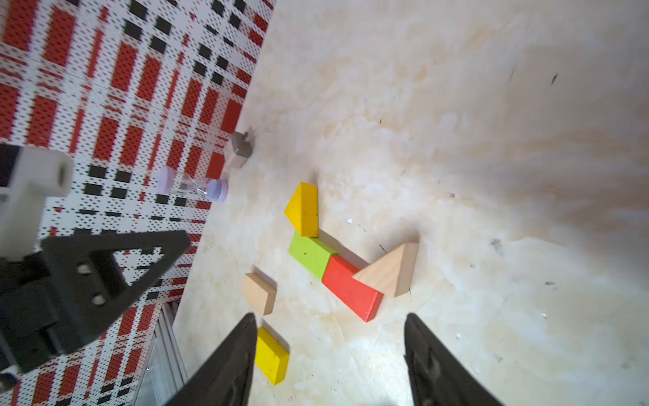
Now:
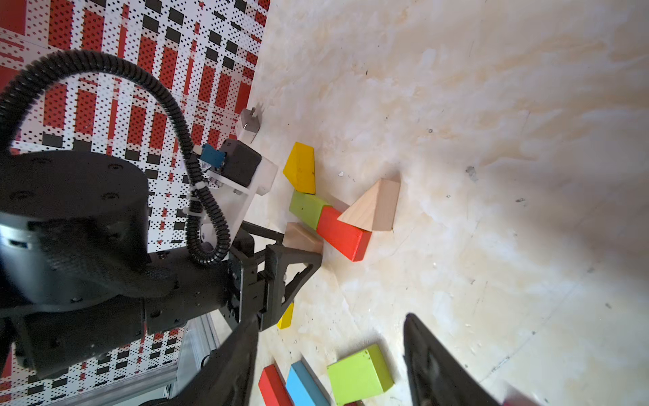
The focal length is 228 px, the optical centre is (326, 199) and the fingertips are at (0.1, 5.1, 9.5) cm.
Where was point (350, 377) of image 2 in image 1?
out of view
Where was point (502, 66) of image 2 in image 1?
[528, 147]
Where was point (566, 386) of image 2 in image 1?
out of view
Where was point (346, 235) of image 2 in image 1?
[360, 294]
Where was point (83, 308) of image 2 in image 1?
out of view
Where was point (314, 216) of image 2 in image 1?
[320, 264]
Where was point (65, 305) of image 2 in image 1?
out of view
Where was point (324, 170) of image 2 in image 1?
[329, 213]
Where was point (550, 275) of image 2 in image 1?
[584, 365]
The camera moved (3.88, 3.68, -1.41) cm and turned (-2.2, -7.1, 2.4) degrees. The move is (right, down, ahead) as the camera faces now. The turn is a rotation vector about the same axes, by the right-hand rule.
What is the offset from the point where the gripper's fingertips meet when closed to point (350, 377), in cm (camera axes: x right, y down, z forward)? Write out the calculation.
In image 1: out of view, so can't triangulate
Estimated depth ≈ 20.2 cm
Right of the camera ≈ 2.1 cm
Down from the camera ≈ 14.7 cm
From the fingertips = (right, down, depth) - fingertips = (2.1, 14.7, 20.2) - (0.1, 5.1, 9.5) = (2.0, 9.6, 10.7) cm
Is that point where the fingertips would close? no
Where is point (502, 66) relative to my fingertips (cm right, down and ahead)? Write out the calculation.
In image 1: (528, 147)
Lens distortion: small
Corrected for the turn = (528, 147) rotated by (2.2, 7.1, -2.4) degrees = (585, 120)
Disparity in x = 585 - 502 = 83 px
Pixels from centre = 585 - 326 = 259 px
Depth = (focal length * move right - pixels from centre * move ahead) / disparity = (228 * 3.88 - 259 * (-1.41)) / 83 = (884.64 - (-365.19)) / 83 = 1249.83 / 83 = 15.1 cm
Right of the camera ≈ 11.7 cm
Down from the camera ≈ -8.2 cm
From the fingertips = (right, down, depth) - fingertips = (11.7, -8.2, 15.1) - (0.1, 5.1, 9.5) = (11.6, -13.3, 5.6) cm
Is that point where the fingertips would close? no
